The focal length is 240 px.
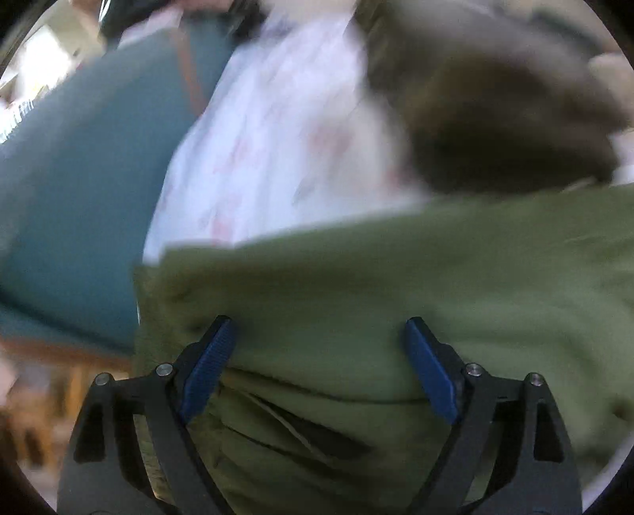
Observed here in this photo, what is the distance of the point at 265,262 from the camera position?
12.3 cm

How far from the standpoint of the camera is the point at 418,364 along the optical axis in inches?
3.52

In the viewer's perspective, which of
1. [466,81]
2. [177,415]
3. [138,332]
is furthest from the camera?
[138,332]

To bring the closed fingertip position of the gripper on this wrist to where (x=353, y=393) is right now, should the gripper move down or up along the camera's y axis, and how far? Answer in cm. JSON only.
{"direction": "down", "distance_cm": 3.1}

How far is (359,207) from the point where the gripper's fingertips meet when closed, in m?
0.09

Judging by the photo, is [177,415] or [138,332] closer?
[177,415]

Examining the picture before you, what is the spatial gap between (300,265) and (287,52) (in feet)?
2.02

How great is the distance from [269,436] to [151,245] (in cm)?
17.5

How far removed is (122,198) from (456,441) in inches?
9.84

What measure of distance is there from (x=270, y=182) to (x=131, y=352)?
18.2cm

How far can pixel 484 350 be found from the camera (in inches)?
3.77

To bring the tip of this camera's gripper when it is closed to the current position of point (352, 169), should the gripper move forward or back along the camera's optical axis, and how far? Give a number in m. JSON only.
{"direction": "forward", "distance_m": 0.058}

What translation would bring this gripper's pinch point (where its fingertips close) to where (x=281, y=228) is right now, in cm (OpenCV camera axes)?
(-2.6, -5.3, 4.5)

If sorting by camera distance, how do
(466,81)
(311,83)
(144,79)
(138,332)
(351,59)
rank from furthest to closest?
(351,59) > (311,83) > (144,79) > (138,332) > (466,81)

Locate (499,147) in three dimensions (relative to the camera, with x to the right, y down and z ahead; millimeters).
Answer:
(120, -70, 117)

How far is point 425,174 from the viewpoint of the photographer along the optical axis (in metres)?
0.16

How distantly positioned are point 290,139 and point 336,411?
230 millimetres

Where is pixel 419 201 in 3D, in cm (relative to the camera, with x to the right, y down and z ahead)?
(7.5, -3.8, 16.5)

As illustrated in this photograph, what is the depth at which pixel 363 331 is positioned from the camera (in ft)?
0.37

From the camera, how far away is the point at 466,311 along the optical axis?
0.10m

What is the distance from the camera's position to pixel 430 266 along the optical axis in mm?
114

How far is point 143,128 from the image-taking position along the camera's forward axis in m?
0.18

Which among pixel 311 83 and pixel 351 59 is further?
pixel 351 59

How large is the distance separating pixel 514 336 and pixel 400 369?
2.61 inches

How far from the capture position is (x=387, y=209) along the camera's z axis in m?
0.17

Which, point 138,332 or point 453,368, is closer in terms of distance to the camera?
point 453,368

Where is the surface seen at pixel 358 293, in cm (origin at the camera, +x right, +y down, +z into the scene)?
(2.0, 2.0, 11.9)
